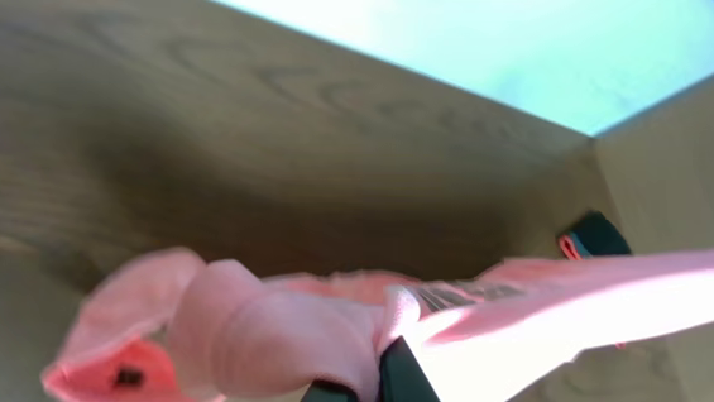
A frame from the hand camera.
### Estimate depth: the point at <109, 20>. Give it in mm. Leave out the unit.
456

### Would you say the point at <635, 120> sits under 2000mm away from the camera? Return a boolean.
true

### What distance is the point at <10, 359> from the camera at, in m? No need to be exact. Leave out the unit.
0.31

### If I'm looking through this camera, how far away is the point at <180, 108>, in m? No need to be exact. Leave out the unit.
0.46

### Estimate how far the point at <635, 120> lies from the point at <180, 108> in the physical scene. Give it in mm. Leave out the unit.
1001

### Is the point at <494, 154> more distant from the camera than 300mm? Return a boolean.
true

